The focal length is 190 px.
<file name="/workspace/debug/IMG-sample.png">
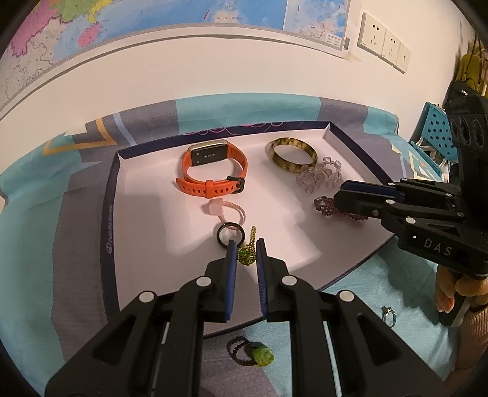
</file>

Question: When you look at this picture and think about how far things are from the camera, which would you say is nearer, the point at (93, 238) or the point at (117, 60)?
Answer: the point at (93, 238)

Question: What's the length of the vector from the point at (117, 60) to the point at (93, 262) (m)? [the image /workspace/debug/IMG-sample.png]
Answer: 0.242 metres

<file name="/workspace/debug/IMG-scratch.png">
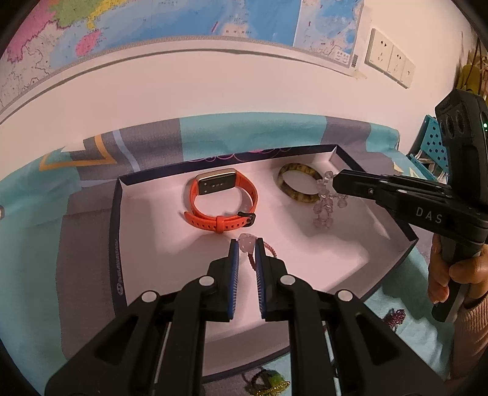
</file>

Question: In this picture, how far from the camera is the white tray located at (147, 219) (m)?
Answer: 0.164 metres

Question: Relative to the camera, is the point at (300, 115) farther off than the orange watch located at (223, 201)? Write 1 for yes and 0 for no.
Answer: 1

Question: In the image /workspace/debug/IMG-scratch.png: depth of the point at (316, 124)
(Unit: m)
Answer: 0.301 metres

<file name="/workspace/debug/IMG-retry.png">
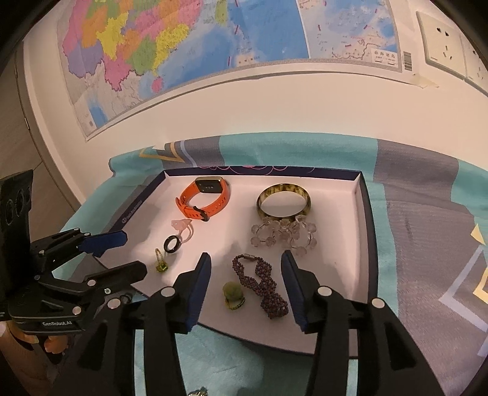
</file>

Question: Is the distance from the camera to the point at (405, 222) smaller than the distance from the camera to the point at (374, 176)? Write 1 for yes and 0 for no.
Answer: 1

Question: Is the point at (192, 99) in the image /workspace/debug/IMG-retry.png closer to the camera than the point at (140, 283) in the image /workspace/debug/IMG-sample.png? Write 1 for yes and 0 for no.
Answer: 0

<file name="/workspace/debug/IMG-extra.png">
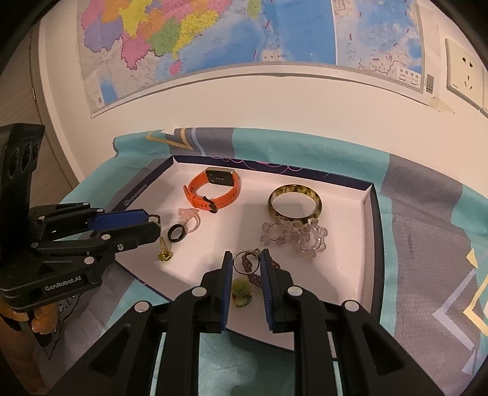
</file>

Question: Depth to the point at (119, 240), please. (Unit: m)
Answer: 0.112 metres

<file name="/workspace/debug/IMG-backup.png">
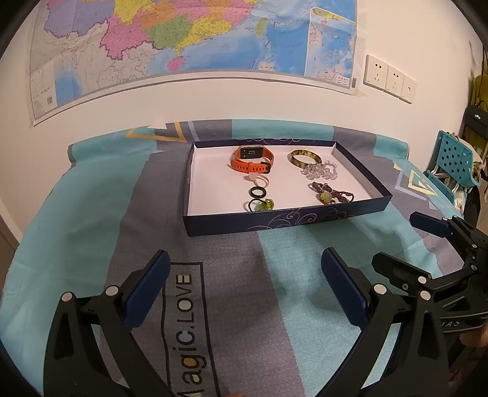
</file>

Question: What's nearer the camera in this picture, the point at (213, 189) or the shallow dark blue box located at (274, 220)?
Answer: the shallow dark blue box located at (274, 220)

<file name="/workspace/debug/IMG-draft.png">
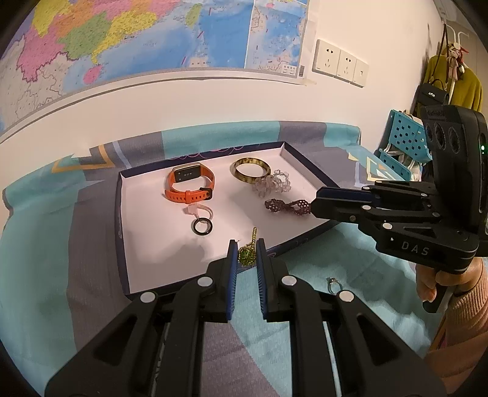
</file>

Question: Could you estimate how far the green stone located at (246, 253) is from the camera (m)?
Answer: 0.127 metres

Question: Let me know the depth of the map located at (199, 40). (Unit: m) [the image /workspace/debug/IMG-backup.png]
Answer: 0.266 metres

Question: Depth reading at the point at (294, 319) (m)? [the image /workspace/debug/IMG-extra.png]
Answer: 0.066 metres

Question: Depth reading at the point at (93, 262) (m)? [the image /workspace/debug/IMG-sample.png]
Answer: 0.116 metres

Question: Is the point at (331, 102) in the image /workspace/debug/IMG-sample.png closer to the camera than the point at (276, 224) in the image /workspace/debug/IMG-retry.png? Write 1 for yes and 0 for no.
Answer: 0

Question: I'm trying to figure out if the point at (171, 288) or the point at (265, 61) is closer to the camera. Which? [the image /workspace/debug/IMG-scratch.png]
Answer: the point at (171, 288)

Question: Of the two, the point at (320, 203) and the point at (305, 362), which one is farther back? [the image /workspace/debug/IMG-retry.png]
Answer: the point at (320, 203)

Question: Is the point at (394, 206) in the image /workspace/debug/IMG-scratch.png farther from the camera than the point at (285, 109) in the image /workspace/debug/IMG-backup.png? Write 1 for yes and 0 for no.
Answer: 0

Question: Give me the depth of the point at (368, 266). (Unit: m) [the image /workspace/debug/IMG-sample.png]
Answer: 0.140 metres

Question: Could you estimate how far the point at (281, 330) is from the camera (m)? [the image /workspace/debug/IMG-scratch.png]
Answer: 0.114 metres

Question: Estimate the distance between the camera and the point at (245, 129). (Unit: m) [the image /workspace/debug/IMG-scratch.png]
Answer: 0.261 metres

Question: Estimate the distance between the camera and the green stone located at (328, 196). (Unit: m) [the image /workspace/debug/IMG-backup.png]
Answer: 0.249 metres

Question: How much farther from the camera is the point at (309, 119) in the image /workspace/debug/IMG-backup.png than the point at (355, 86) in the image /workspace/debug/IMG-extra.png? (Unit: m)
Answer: 0.232 metres

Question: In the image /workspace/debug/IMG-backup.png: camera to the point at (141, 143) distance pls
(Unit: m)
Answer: 0.361 metres

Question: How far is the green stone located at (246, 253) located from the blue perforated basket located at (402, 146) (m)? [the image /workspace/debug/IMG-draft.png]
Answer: 0.928 metres

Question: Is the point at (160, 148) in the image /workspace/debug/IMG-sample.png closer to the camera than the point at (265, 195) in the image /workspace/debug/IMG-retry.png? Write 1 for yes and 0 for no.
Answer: 1

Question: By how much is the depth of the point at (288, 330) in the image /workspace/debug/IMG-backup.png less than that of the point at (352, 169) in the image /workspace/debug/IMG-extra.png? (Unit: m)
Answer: 0.117 metres

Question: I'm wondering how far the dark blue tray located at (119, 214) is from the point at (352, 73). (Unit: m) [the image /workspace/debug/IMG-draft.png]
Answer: 0.636 metres

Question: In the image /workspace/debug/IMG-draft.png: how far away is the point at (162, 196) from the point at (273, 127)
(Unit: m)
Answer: 0.281 metres

